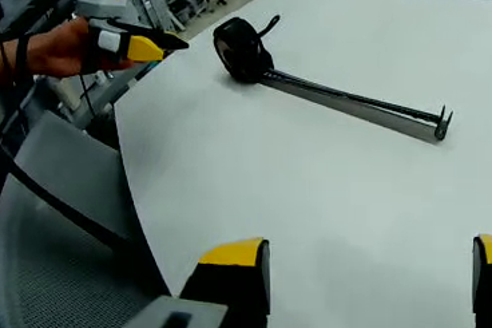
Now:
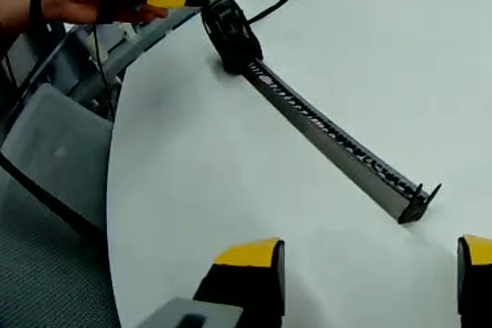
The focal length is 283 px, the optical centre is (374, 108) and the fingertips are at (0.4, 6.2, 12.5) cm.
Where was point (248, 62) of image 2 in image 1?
[263, 71]
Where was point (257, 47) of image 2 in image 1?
[268, 59]
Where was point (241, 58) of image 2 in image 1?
[255, 69]
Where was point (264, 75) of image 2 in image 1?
[282, 81]
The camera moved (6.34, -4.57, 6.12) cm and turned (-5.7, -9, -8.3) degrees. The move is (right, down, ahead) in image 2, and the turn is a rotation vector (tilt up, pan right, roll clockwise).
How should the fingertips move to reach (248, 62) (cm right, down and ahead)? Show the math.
In image 1: (263, 71)
Lens distortion: noticeable, but triangulation still works here
Without the rotation = (263, 71) rotated by (5.7, 9, 8.3) degrees = (318, 32)
Parallax in x = 318 − 248 = 70 px
Pixels from centre = 318 − 374 = -56 px
Depth = (focal length × move right − pixels from centre × move ahead) / parallax = (283 × 6.34 − (-56) × 6.12) / 70 = (1794.22 − (-342.72)) / 70 = 2136.94 / 70 = 30.5 cm
Right of the camera ≈ -14.7 cm
Down from the camera ≈ -5.3 cm
Offset = (right, down, depth) − fingertips = (-14.7, -5.3, 30.5) − (0.4, 6.2, 12.5) = (-15.1, -11.5, 18.0) cm
If I closed now, would that point be between the fingertips? no
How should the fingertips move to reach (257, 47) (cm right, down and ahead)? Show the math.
In image 1: (268, 59)
Lens distortion: noticeable, but triangulation still works here
Without the rotation = (268, 59) rotated by (5.7, 9, 8.3) degrees = (324, 21)
Parallax in x = 324 − 257 = 67 px
Pixels from centre = 324 − 374 = -50 px
Depth = (focal length × move right − pixels from centre × move ahead) / parallax = (283 × 6.34 − (-50) × 6.12) / 67 = (1794.22 − (-306)) / 67 = 2100.22 / 67 = 31.3 cm
Right of the camera ≈ -14.0 cm
Down from the camera ≈ -7.2 cm
Offset = (right, down, depth) − fingertips = (-14.0, -7.2, 31.3) − (0.4, 6.2, 12.5) = (-14.4, -13.4, 18.8) cm
If I closed now, would that point be between the fingertips? no
